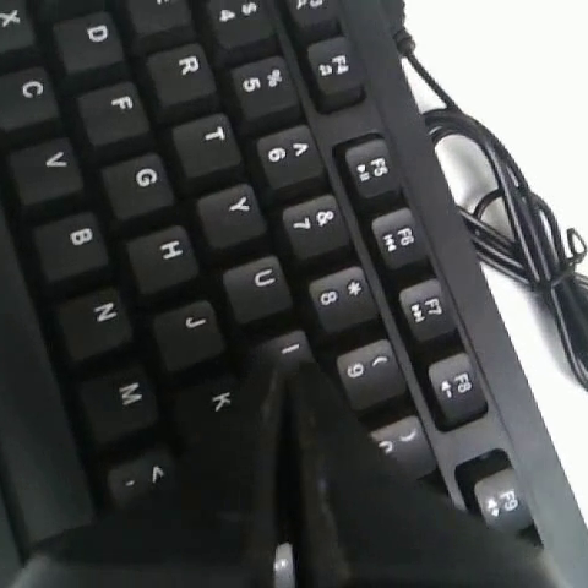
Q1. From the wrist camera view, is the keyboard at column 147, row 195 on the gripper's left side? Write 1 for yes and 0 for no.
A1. 1

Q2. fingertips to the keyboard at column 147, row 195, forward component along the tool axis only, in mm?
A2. 43

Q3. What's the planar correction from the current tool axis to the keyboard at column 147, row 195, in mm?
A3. left by 33; up by 39

